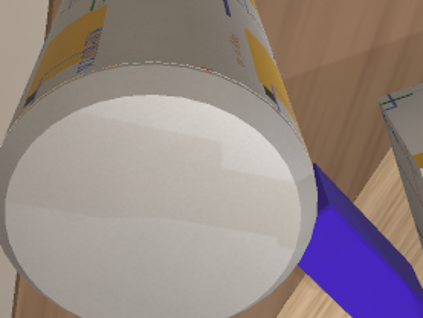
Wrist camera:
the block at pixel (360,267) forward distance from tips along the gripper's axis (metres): 0.101
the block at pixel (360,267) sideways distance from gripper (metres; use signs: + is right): 0.080
